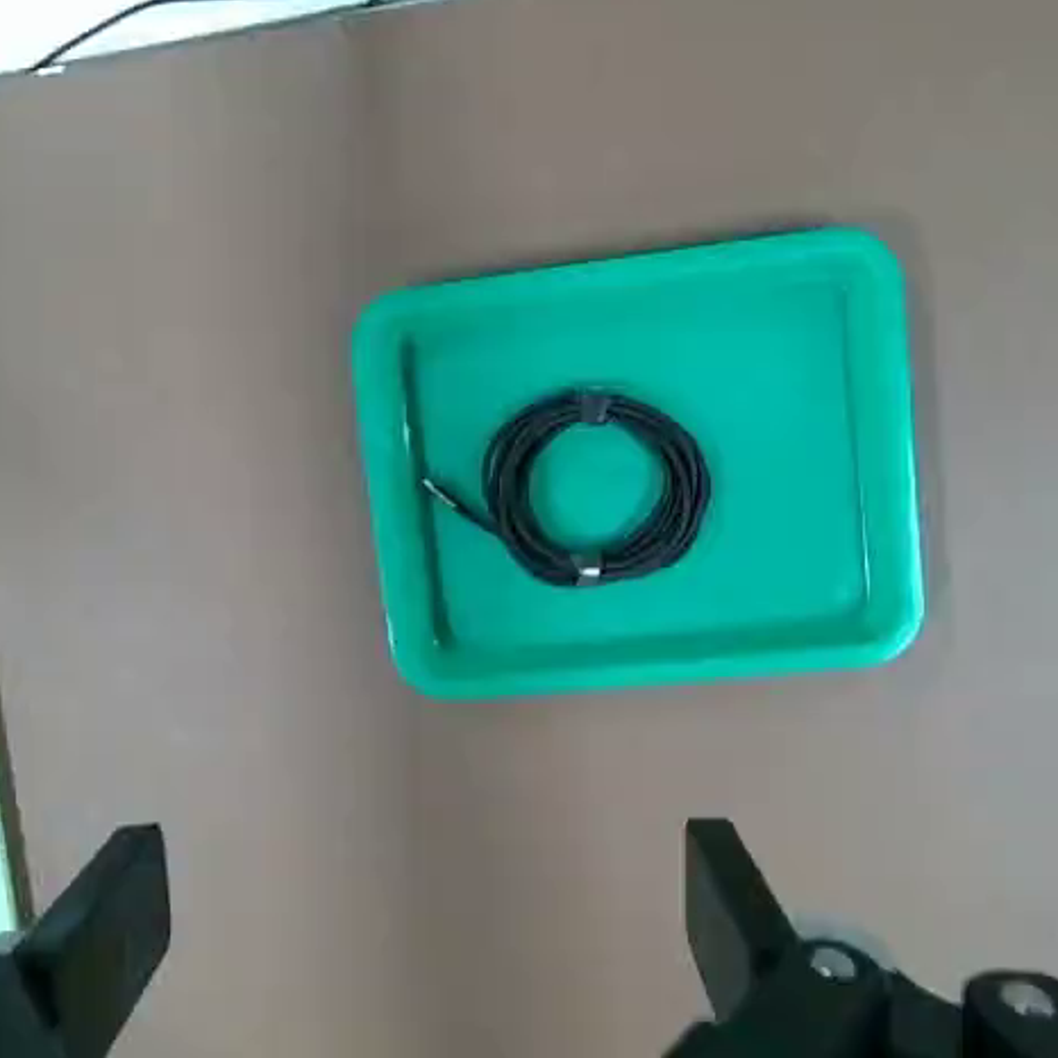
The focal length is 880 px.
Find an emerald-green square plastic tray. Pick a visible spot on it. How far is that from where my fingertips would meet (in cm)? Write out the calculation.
Where the fingertips would meet: at (433, 825), depth ≈ 15.6 cm
Emerald-green square plastic tray: at (768, 343), depth ≈ 55.1 cm
Ahead = object depth − fingertip depth = 55.1 − 15.6 = 39.5 cm
Right of the fingertips ≈ 18.8 cm
Down from the fingertips ≈ -16.3 cm
Total distance = √(ahead² + right² + down²) = √(39.5² + 18.8² + (-16.3)²) = 46.7 cm
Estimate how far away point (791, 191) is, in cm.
53.7
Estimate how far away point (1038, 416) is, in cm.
53.4
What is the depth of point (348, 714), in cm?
61.8
